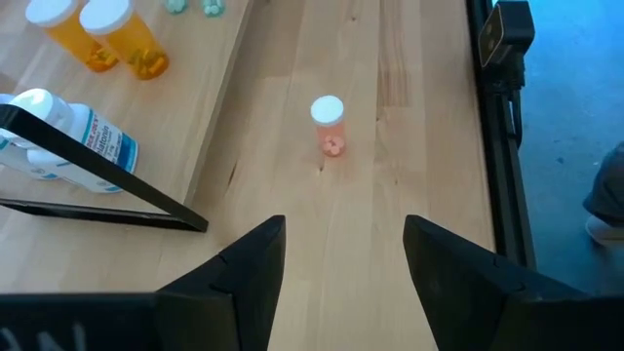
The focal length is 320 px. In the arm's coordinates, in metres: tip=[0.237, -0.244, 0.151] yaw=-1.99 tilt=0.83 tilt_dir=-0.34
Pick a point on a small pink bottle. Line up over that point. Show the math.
Small pink bottle: pixel (328, 107)
Spot straight below the gripper: (345, 295)
Gap right in the image ≈ -0.007 m
Gap up in the image ≈ 0.134 m
Image right, in the arm's axes = (cos(yaw), sin(yaw)) = (cos(-1.99), sin(-1.99)) = (-0.407, -0.913)
Image up, in the arm's axes = (-sin(yaw), cos(yaw)) = (0.913, -0.407)
Move = gap right × image right + gap up × image up = -0.007 × (-0.407, -0.913) + 0.134 × (0.913, -0.407) = (0.125, -0.048) m
Goal = tip + move = (0.237, -0.244) + (0.125, -0.048) = (0.362, -0.292) m
Distance to move = √(0.125² + (-0.048)²) = 0.134 m
Lined up before moving (within 0.02 m)? 0.134 ≥ 0.02, so no
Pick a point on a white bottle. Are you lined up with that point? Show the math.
White bottle: pixel (74, 118)
Spot straight below the gripper: (345, 295)
Gap right in the image ≈ -0.184 m
Gap up in the image ≈ 0.106 m
Image right, in the arm's axes = (cos(yaw), sin(yaw)) = (cos(-1.99), sin(-1.99)) = (-0.407, -0.913)
Image up, in the arm's axes = (-sin(yaw), cos(yaw)) = (0.913, -0.407)
Move = gap right × image right + gap up × image up = -0.184 × (-0.407, -0.913) + 0.106 × (0.913, -0.407) = (0.172, 0.125) m
Goal = tip + move = (0.237, -0.244) + (0.172, 0.125) = (0.409, -0.119) m
Distance to move = √(0.172² + 0.125²) = 0.213 m
Lined up (within 0.02 m)? 0.213 ≥ 0.02, so no
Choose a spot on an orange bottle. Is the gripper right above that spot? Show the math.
Orange bottle: pixel (111, 20)
Spot straight below the gripper: (345, 295)
Gap right in the image ≈ -0.183 m
Gap up in the image ≈ 0.203 m
Image right, in the arm's axes = (cos(yaw), sin(yaw)) = (cos(-1.99), sin(-1.99)) = (-0.407, -0.913)
Image up, in the arm's axes = (-sin(yaw), cos(yaw)) = (0.913, -0.407)
Move = gap right × image right + gap up × image up = -0.183 × (-0.407, -0.913) + 0.203 × (0.913, -0.407) = (0.260, 0.084) m
Goal = tip + move = (0.237, -0.244) + (0.260, 0.084) = (0.497, -0.160) m
Distance to move = √(0.260² + 0.084²) = 0.273 m
Lined up (within 0.02 m)? 0.273 ≥ 0.02, so no
